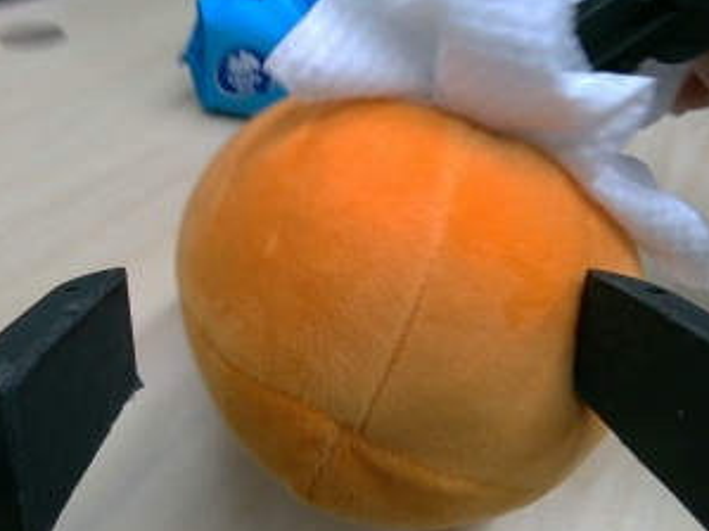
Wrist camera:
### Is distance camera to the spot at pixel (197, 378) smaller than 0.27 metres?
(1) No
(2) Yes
2

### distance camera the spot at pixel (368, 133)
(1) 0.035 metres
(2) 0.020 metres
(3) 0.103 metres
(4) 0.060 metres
3

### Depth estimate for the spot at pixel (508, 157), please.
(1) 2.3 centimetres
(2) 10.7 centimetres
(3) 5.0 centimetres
2

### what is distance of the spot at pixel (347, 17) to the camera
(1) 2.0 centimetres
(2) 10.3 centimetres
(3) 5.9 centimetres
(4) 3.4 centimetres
2

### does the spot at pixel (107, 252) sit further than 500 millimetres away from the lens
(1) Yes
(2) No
2

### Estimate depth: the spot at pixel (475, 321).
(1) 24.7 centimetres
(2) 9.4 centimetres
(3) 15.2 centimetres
2

